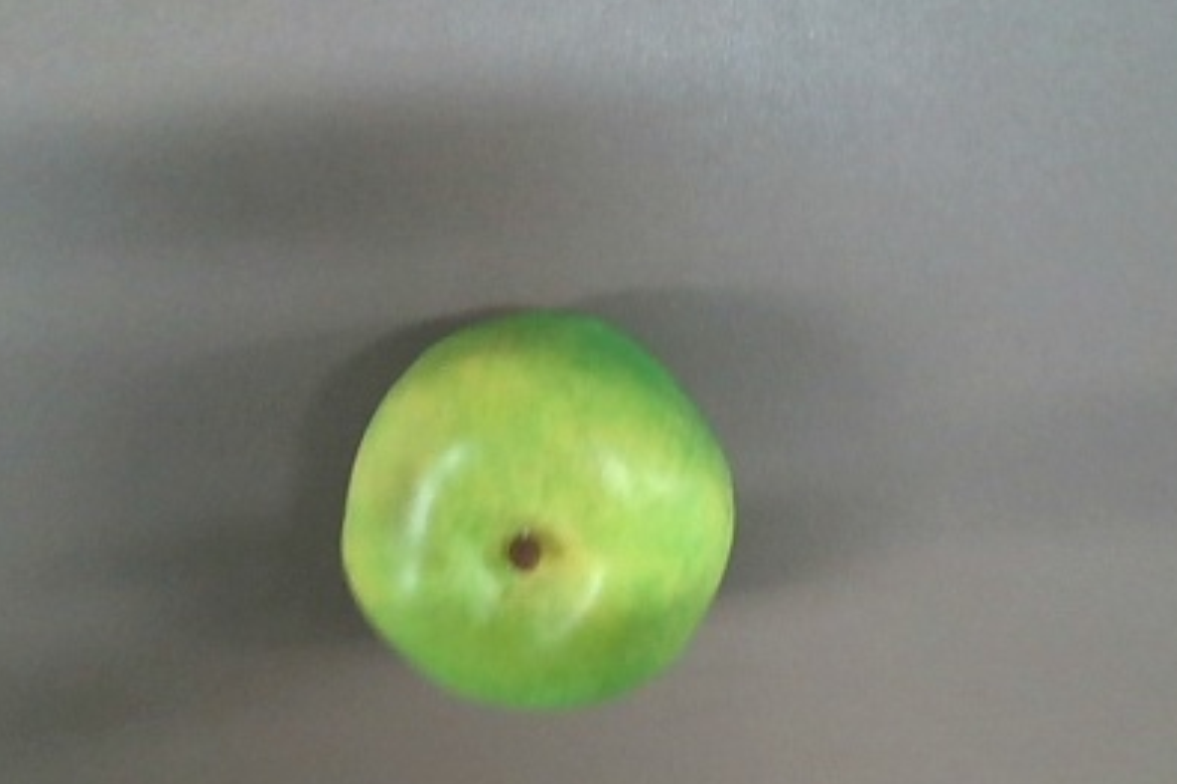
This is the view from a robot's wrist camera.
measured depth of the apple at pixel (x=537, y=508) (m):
0.223
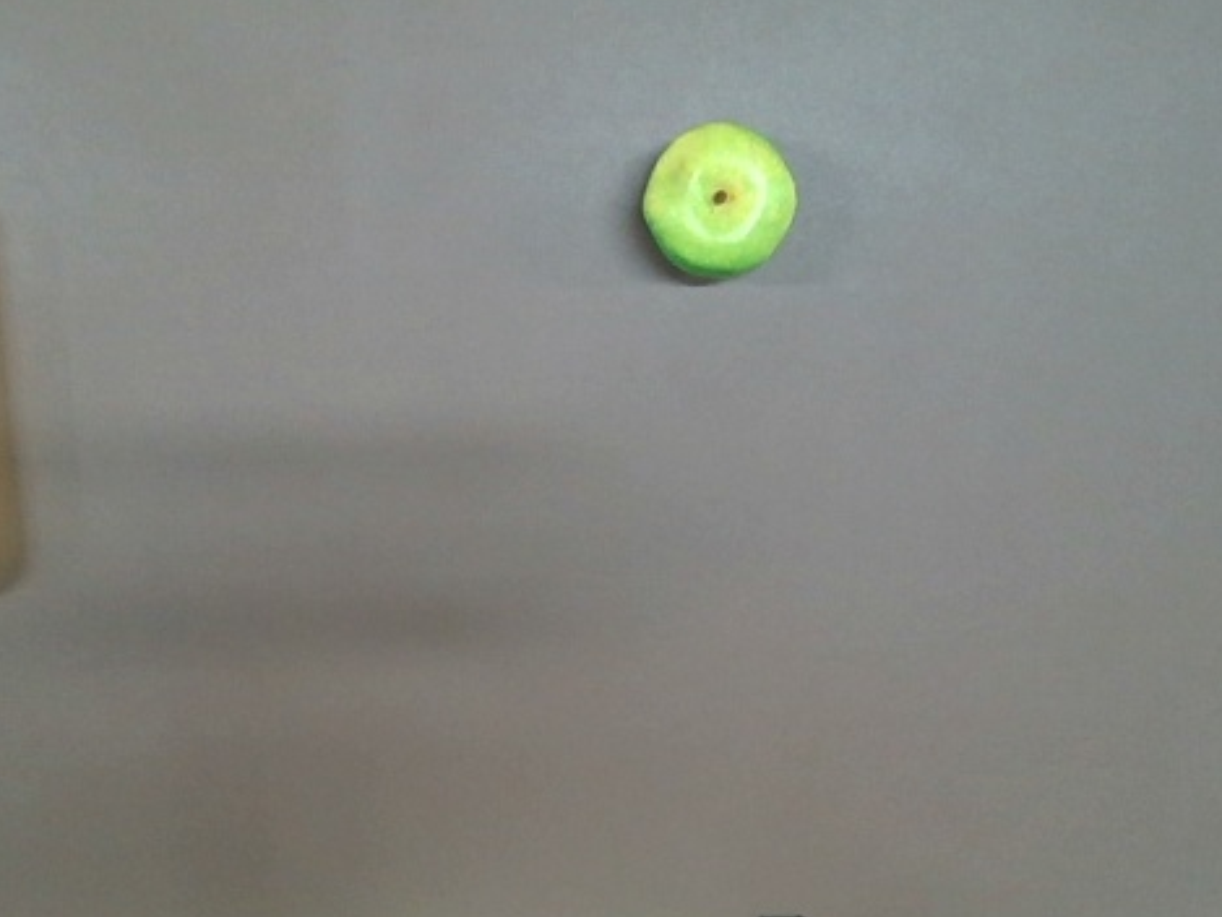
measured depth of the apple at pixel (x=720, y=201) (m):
0.530
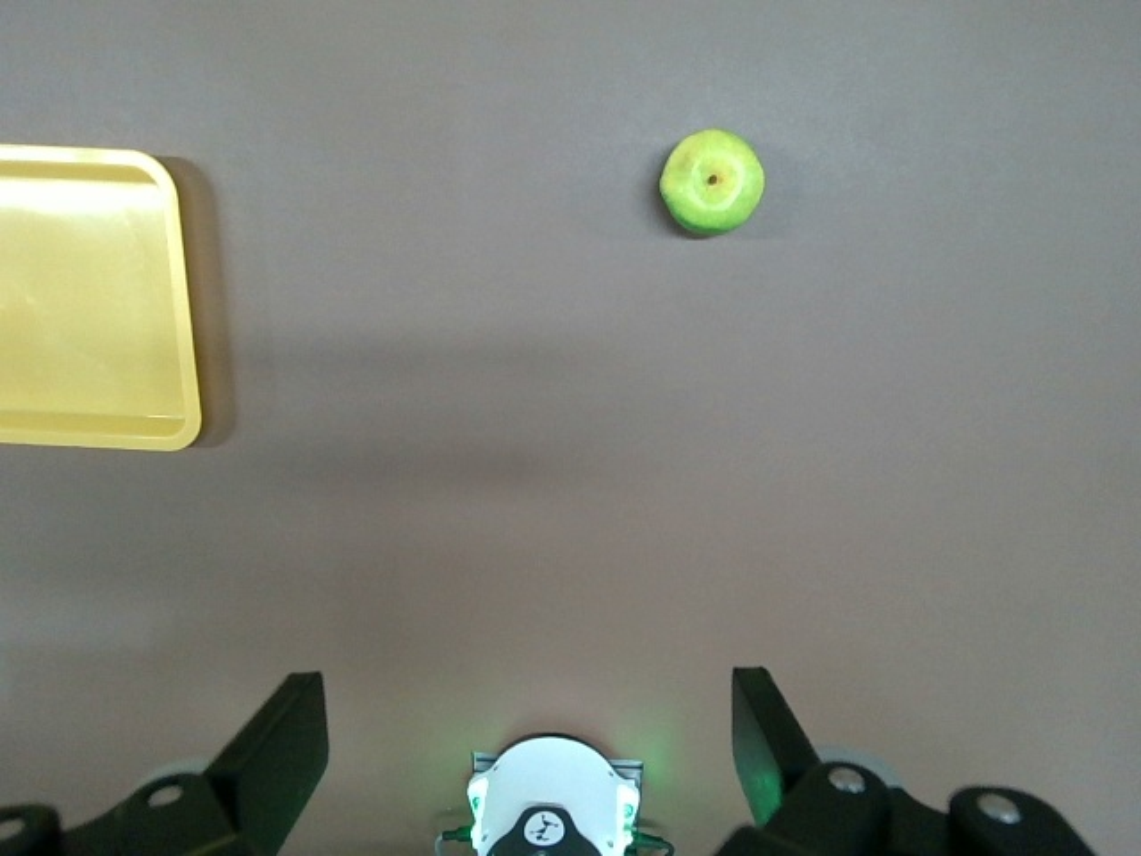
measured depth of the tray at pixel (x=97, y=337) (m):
0.643
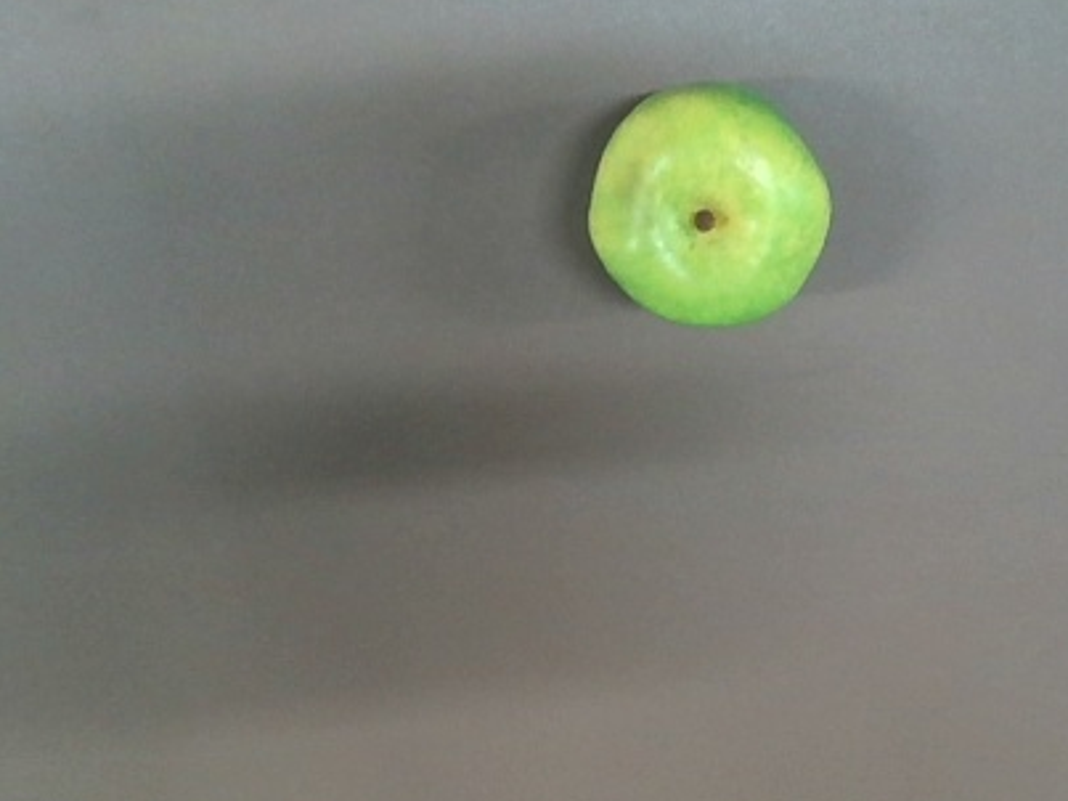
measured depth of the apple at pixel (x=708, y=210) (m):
0.333
